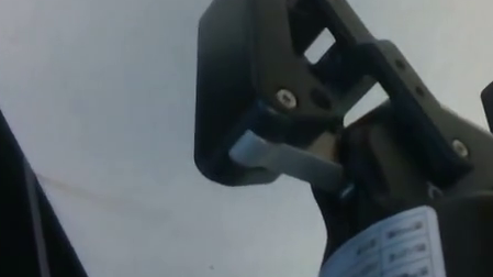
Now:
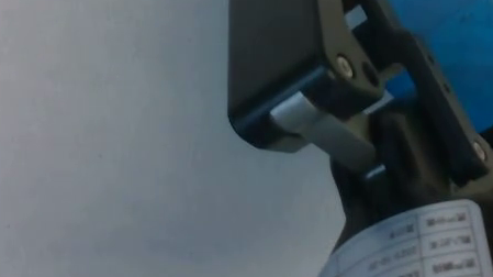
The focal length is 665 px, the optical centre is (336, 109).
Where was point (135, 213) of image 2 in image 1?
[176, 63]
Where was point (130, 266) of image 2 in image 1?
[170, 114]
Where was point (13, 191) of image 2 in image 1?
[80, 43]
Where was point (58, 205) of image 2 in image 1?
[115, 55]
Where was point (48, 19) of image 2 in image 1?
out of view
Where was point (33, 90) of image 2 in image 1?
out of view
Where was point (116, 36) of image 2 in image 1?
out of view
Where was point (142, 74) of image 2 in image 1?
out of view
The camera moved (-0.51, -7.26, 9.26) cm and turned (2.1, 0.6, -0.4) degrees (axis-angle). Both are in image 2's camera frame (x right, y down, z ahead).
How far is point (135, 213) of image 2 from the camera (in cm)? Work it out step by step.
In image 1: (176, 63)
Lens distortion: small
Without the rotation = (176, 63) rotated by (-2.1, -0.6, 0.4) degrees = (169, 86)
Shift in y = 86 - 213 = -127 px
Pixels from centre = 86 - 109 = -23 px
Depth = (focal length * move down - pixels from centre * move ahead) / shift = (665 * (-7.26) - (-23) * 9.26) / (-127) = (-4827.9 - (-212.98)) / (-127) = -4614.92 / (-127) = 36.3 cm
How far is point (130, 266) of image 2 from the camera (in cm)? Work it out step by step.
In image 1: (170, 114)
Lens distortion: small
Without the rotation = (170, 114) rotated by (-2.1, -0.6, 0.4) degrees = (162, 137)
Shift in y = 137 - 266 = -129 px
Pixels from centre = 137 - 109 = 28 px
Depth = (focal length * move down - pixels from centre * move ahead) / shift = (665 * (-7.26) - 28 * 9.26) / (-129) = (-4827.9 - 259.28) / (-129) = -5087.18 / (-129) = 39.4 cm
